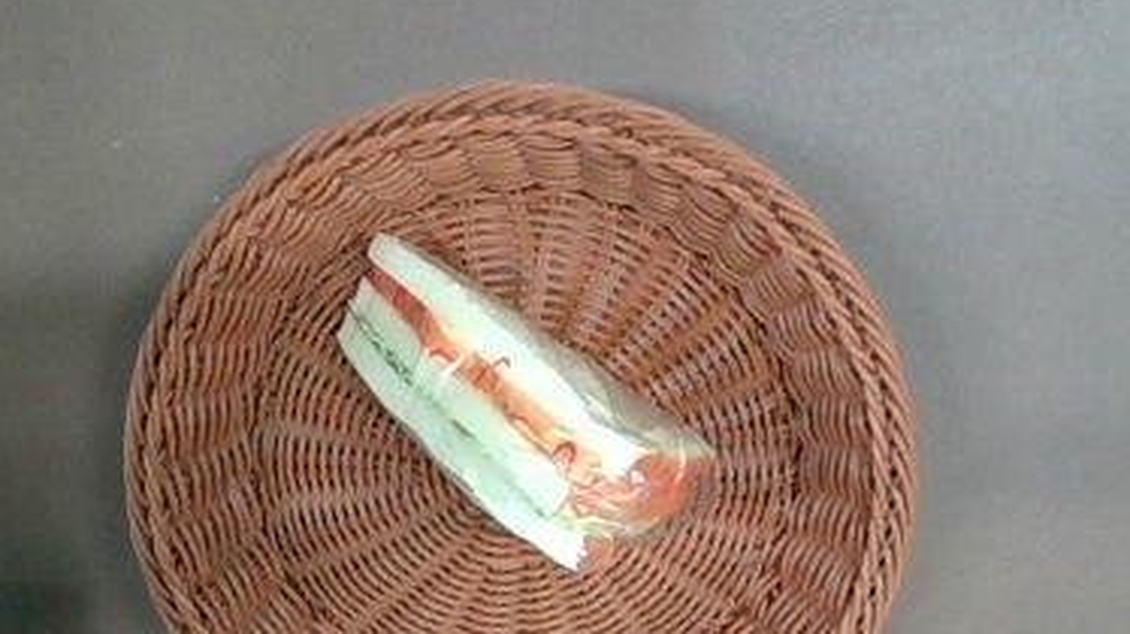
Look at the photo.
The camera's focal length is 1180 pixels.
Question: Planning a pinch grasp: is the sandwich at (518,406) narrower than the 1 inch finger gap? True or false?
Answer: False

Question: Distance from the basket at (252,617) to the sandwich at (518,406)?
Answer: 16.8 centimetres

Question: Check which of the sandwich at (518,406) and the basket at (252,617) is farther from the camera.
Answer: The basket

